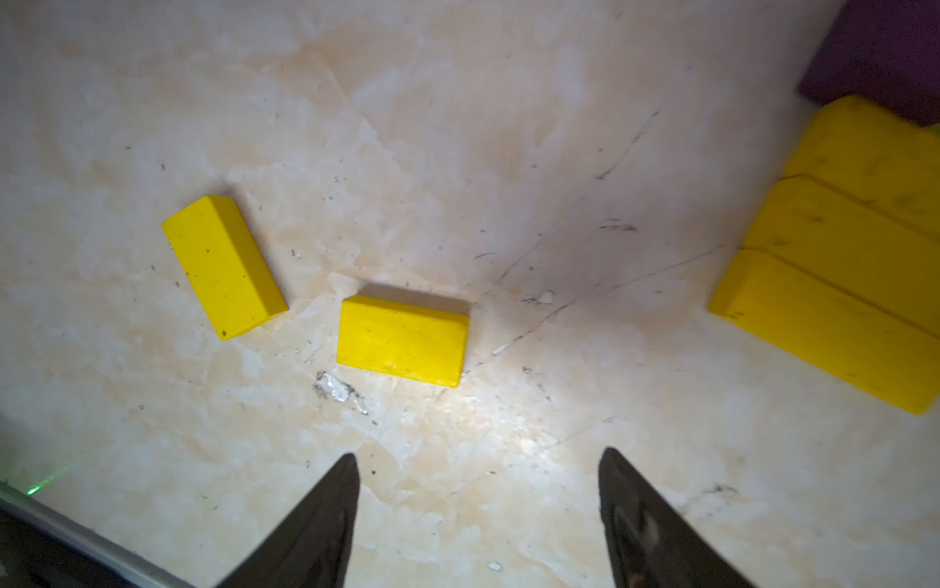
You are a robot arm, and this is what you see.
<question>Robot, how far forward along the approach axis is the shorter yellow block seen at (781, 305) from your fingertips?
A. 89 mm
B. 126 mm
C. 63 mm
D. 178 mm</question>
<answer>C</answer>
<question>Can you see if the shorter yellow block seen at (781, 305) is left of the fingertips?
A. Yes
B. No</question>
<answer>B</answer>
